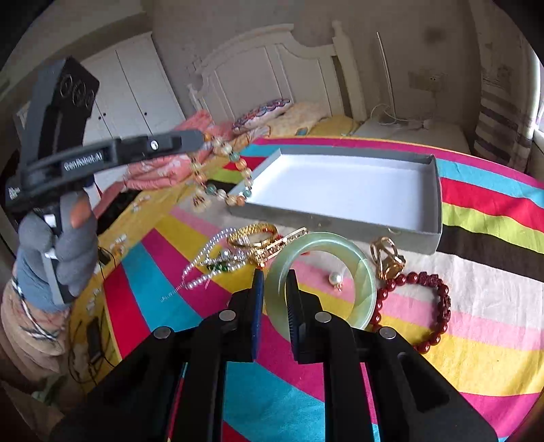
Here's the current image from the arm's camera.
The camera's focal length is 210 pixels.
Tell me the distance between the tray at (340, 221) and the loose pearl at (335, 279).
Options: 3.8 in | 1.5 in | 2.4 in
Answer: 2.4 in
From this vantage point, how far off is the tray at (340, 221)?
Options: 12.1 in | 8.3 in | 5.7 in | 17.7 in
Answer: 8.3 in
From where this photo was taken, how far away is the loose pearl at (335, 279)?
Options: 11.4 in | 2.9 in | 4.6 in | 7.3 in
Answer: 7.3 in
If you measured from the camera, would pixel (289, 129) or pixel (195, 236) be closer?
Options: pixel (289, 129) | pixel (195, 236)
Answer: pixel (195, 236)
